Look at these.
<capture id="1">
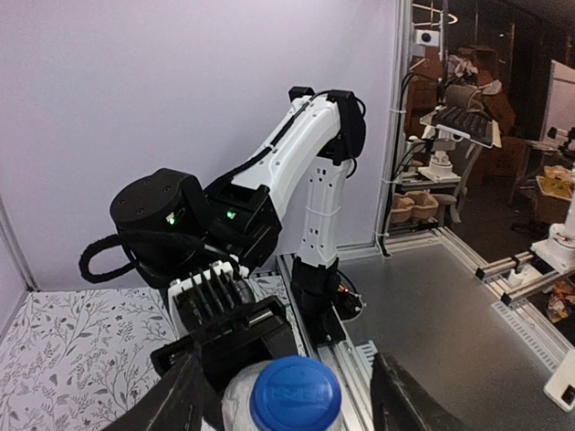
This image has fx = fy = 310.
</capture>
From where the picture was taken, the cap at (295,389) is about 9cm away.
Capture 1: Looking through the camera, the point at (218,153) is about 66cm away.
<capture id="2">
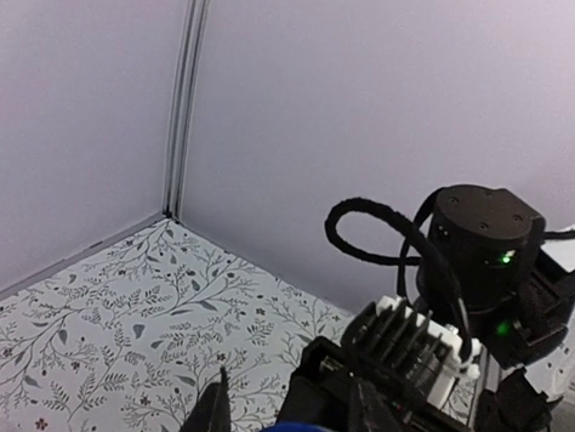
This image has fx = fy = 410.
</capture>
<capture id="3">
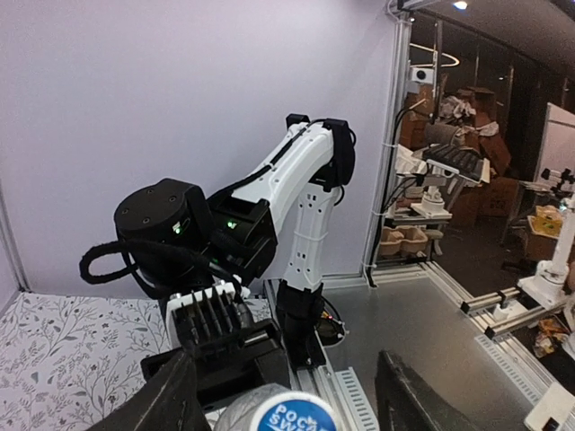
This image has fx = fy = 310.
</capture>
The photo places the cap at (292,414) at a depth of 8cm.
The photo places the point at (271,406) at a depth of 8cm.
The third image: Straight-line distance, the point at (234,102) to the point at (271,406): 63cm.
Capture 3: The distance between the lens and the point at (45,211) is 62cm.
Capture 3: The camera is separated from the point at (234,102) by 63cm.
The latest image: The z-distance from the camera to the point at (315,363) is 54cm.
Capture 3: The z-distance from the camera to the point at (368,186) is 76cm.
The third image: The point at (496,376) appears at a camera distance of 48cm.
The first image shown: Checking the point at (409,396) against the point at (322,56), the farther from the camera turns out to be the point at (322,56).
